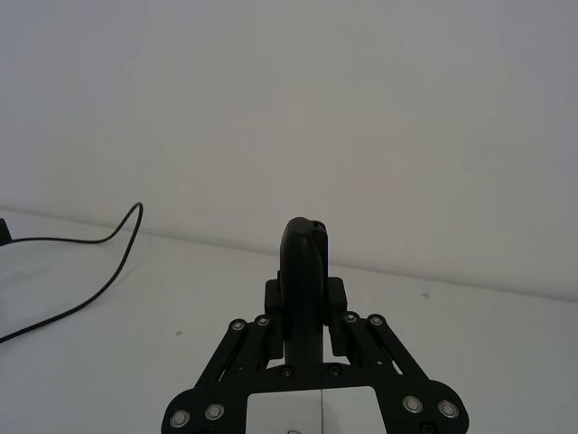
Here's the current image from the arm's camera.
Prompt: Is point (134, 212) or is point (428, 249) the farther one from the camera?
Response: point (134, 212)

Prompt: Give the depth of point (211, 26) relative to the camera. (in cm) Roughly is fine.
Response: 42

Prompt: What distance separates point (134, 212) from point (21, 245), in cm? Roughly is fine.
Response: 15

